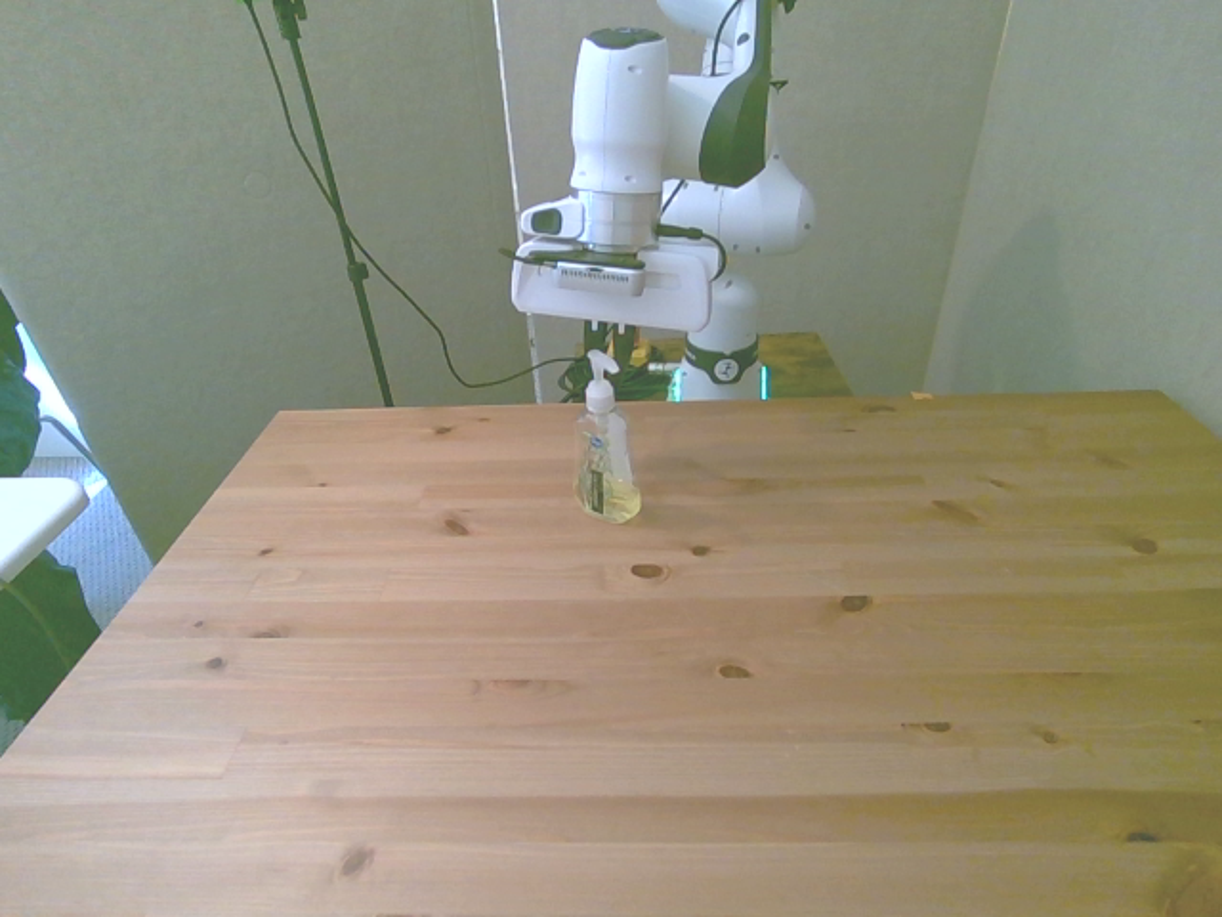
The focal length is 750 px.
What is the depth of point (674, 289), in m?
0.712
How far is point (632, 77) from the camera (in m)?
0.623
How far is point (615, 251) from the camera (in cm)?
69.9
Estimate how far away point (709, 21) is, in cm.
80.4
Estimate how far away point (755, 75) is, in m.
0.699
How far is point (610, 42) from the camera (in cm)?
62.1
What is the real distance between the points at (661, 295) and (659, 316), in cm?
2.1
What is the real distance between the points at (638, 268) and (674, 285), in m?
0.038
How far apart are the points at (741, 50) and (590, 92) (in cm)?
19.3
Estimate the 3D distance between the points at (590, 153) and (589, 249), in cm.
8.5
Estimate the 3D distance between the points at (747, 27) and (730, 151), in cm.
14.9
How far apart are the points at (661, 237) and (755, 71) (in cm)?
17.8
